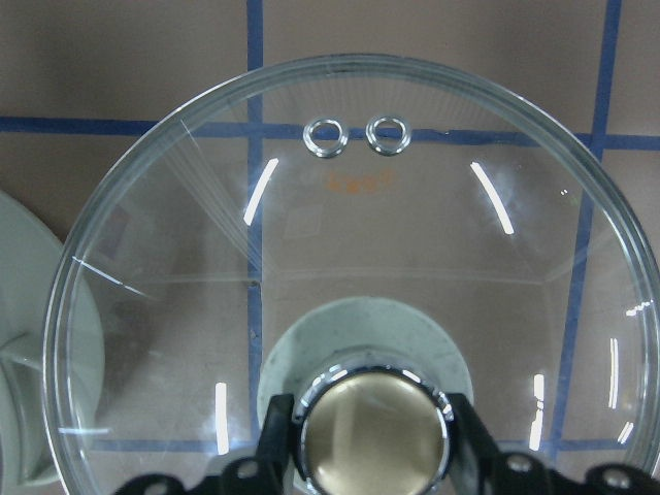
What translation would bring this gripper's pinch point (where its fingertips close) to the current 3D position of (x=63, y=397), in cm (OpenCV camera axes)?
(-11.5, 0.0, 2.3)

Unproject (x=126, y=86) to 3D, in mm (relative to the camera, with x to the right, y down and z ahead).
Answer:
(-134, -105, 311)

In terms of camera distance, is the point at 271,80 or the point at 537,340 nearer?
the point at 271,80

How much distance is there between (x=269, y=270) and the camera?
333 millimetres

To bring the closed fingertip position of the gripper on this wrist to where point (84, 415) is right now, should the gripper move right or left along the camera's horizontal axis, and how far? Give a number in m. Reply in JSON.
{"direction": "left", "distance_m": 0.110}

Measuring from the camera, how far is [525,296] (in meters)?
0.35

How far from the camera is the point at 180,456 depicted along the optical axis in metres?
0.33

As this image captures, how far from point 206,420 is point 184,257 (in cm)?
11.7

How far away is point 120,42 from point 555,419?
414mm

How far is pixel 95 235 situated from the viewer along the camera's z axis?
0.19 m

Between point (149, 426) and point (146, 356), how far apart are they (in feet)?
0.16

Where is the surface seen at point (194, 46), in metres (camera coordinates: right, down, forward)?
(-0.089, -0.129, 0.308)

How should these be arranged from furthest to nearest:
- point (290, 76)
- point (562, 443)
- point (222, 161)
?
point (562, 443), point (222, 161), point (290, 76)

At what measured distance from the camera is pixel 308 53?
312 mm

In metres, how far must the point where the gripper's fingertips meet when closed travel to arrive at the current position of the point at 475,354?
0.22

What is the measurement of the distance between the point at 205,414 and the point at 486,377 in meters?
0.21

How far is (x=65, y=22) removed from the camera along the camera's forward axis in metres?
0.30

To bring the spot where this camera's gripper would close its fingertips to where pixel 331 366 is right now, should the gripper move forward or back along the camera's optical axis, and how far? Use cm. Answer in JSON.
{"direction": "back", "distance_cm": 2.4}

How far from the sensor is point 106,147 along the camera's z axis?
0.32m

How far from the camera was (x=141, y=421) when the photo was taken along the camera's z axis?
32.7 centimetres

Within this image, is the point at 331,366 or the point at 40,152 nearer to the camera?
the point at 331,366

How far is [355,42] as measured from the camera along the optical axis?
1.024 feet

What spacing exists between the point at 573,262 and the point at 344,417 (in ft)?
0.86

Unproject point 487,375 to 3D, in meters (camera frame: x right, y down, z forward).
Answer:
(0.118, 0.098, 0.365)

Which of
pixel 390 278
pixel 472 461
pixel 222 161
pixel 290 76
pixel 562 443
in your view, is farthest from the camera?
pixel 562 443

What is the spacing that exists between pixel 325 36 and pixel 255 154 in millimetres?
88
